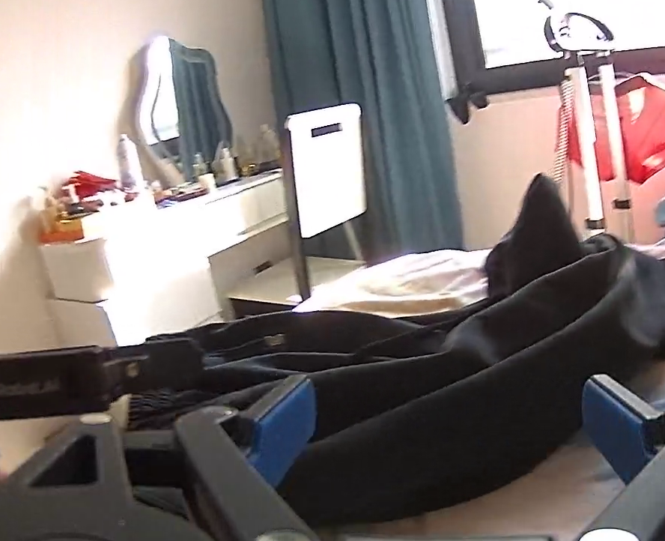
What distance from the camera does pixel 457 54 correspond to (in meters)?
2.009

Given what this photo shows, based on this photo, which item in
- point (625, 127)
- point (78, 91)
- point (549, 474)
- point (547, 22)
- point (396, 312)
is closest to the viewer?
point (549, 474)

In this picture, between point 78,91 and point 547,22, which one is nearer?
point 547,22

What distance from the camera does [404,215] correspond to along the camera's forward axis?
2129mm

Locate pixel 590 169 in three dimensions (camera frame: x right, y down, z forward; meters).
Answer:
(0.637, -0.254, 1.271)

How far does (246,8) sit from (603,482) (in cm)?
228.8

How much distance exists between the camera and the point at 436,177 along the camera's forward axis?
6.624 ft

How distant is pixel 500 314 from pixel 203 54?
1.813 metres

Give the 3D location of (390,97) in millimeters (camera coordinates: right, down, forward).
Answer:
(204, -646, 2018)

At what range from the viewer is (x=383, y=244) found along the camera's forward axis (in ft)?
7.232

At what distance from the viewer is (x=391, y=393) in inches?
18.83

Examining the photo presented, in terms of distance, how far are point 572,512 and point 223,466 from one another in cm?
36.2

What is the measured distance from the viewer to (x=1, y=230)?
147.5 cm

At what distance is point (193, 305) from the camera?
1.576 m

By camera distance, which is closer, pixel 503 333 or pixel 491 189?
pixel 503 333

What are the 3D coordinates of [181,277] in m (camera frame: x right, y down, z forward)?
(-0.429, 0.021, 1.542)

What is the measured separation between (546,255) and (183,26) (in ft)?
5.892

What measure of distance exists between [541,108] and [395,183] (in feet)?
2.035

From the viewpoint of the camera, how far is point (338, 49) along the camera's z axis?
2120mm

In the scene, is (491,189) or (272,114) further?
(272,114)

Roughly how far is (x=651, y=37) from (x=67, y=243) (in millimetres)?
1972

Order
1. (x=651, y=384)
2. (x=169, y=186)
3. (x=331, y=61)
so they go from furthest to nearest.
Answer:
(x=331, y=61)
(x=169, y=186)
(x=651, y=384)

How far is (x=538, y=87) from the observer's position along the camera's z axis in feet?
5.934
